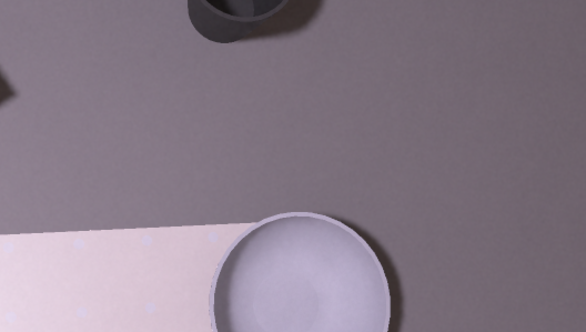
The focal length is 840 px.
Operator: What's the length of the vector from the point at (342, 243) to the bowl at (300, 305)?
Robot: 5.7 centimetres.
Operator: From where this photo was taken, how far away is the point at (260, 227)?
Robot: 58.1 centimetres.
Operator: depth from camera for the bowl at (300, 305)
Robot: 61.9 centimetres.
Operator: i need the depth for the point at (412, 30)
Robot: 68.2 centimetres.
